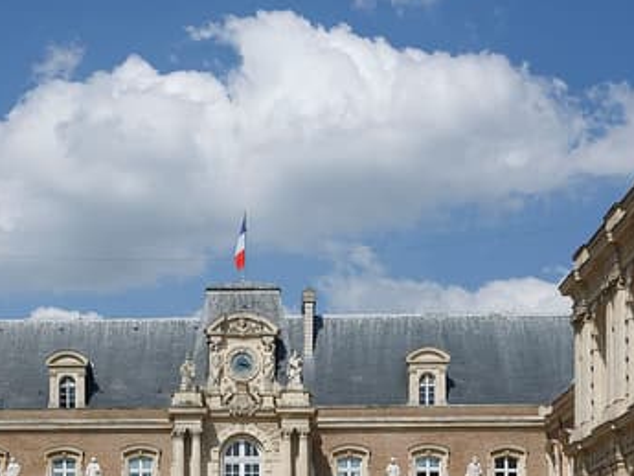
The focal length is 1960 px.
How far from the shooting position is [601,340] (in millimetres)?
47535

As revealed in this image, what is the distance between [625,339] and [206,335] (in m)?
26.7

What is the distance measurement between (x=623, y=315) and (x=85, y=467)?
2818 cm

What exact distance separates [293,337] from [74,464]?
357 inches

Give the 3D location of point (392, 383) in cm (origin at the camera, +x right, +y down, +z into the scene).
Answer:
(262, 506, 6839)

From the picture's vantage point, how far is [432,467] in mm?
66505

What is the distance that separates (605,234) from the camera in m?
44.5

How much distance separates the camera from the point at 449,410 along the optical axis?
217ft

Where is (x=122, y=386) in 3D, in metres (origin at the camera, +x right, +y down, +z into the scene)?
(-6.89, 5.27, 68.96)

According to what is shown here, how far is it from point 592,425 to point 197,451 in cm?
2096

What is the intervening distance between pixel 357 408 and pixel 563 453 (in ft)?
24.0

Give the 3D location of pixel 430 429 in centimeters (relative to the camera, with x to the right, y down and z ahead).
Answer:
(385, 647, 6645)

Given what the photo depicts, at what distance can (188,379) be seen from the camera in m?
66.2

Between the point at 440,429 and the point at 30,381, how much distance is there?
48.3ft

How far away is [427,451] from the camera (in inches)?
2613

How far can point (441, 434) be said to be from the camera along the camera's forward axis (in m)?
66.4

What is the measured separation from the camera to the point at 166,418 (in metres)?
66.3

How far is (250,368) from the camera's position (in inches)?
2641
